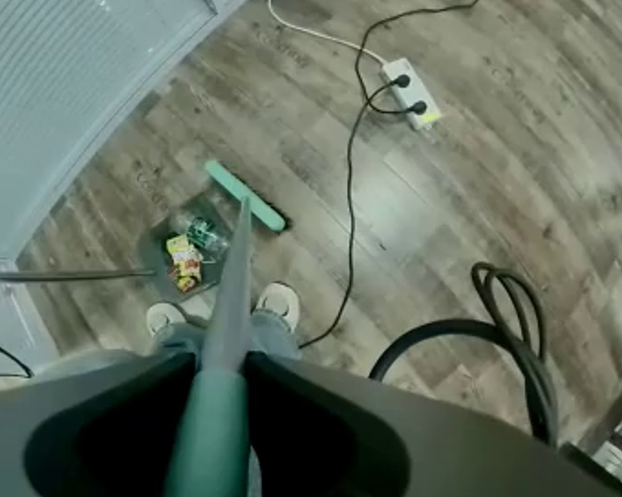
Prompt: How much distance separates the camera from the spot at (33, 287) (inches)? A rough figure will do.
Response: 28 inches.

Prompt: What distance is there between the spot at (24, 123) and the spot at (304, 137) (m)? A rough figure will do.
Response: 0.79 meters.

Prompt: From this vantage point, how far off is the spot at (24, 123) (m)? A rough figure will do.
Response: 0.44 meters.

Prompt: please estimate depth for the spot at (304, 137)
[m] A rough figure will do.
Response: 0.71 meters.

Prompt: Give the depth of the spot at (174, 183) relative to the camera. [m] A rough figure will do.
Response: 0.71 meters.

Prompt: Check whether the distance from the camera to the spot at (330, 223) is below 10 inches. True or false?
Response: False.

